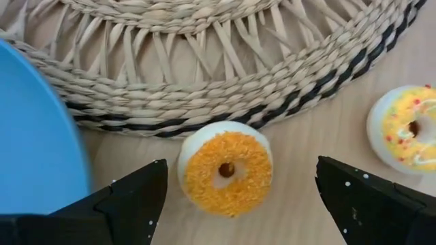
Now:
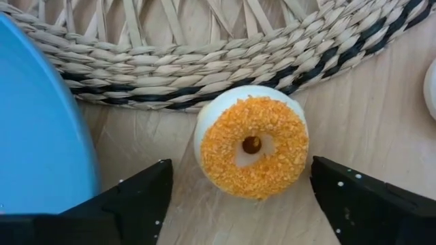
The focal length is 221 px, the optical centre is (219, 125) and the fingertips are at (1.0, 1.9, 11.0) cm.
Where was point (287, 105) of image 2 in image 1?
[255, 139]
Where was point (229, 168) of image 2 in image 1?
[208, 190]
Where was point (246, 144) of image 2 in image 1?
[222, 169]
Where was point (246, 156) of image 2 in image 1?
[221, 179]
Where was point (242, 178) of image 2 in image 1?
[218, 198]
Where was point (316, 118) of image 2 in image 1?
[280, 149]
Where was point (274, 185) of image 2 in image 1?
[245, 204]
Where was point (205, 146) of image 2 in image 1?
[188, 171]
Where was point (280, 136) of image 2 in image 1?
[249, 164]
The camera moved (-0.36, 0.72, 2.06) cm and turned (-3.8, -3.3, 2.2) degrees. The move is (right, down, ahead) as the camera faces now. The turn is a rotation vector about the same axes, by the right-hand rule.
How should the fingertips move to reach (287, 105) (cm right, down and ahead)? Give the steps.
Same point in image 1: (255, 139)
Lens distortion: small
With the camera's turn undone = (255, 139) rotated by (3.8, 3.3, -2.2) degrees = (268, 123)
Disparity in x = 268 - 287 = -19 px
Pixels from centre = 268 - 219 = 49 px
Depth = (focal length × move right - pixels from centre × move ahead) / disparity = (221 × (-0.36) - 49 × 2.06) / (-19) = (-79.56 - 100.94) / (-19) = -180.5 / (-19) = 9.5 cm
Right of the camera = (x - centre x) × depth / focal length = (287 - 219) × 9.5 / 221 = 2.9 cm
Down from the camera = (y - centre y) × depth / focal length = (105 - 125) × 9.5 / 221 = -0.9 cm
Offset = (right, down, depth) - fingertips = (2.9, -0.9, 9.5) - (1.0, 1.9, 11.0) = (1.9, -2.8, -1.5) cm
Between the fingers? no
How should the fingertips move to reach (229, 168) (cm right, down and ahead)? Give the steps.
Same point in image 1: (208, 190)
Lens distortion: small
With the camera's turn undone = (208, 190) rotated by (3.8, 3.3, -2.2) degrees = (223, 174)
Disparity in x = 223 - 229 = -6 px, too small to triangulate
Depth by eye ≈ 9.2 cm
Right of the camera = (x - centre x) × depth / focal length = (229 - 219) × 9.2 / 221 = 0.4 cm
Down from the camera = (y - centre y) × depth / focal length = (168 - 125) × 9.2 / 221 = 1.8 cm
Offset = (right, down, depth) - fingertips = (0.4, 1.8, 9.2) - (1.0, 1.9, 11.0) = (-0.6, -0.1, -1.8) cm
Between the fingers? yes
